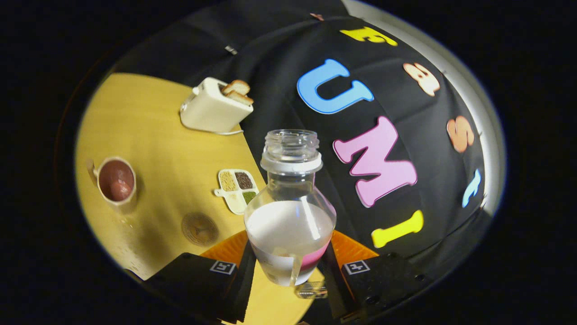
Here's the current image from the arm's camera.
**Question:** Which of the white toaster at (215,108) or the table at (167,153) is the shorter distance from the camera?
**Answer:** The table

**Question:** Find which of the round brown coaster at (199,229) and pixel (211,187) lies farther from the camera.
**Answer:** Pixel (211,187)

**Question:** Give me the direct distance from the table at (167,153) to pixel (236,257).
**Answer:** 36.8cm

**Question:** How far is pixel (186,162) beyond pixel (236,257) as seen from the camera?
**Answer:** 24.4cm

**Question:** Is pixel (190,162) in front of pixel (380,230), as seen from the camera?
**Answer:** Yes

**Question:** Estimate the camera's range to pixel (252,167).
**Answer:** 57.8cm

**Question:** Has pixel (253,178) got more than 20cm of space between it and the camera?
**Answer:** Yes

